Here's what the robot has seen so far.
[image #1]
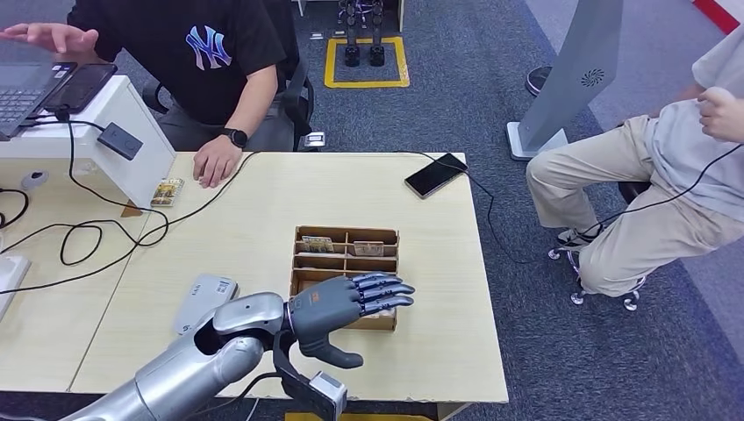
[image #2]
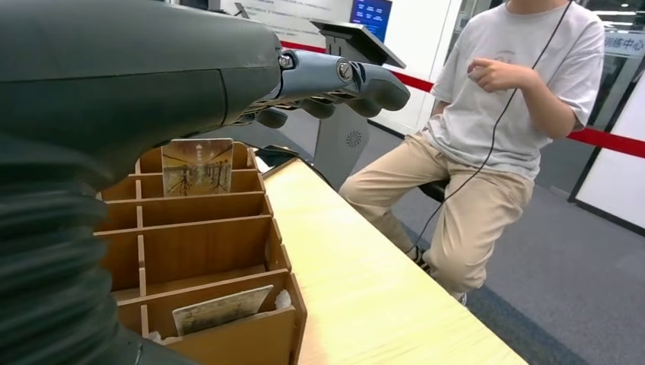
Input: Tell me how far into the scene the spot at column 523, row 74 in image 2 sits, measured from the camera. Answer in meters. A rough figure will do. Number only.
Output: 0.69
